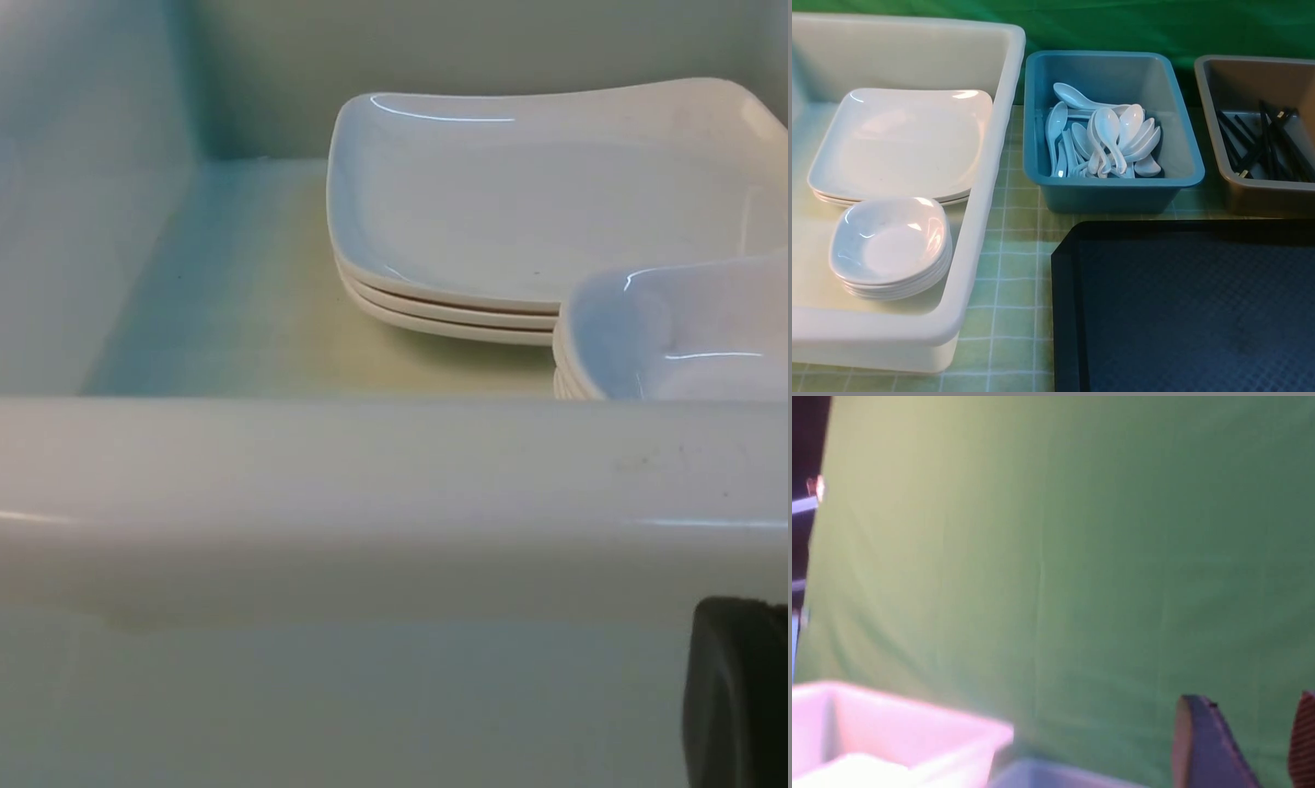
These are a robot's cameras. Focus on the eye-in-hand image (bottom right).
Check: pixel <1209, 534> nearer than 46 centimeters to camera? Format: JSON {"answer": false}
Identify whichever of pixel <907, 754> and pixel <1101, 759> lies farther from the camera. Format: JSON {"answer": "pixel <907, 754>"}
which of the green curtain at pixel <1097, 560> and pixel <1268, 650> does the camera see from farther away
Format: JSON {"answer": "green curtain at pixel <1097, 560>"}
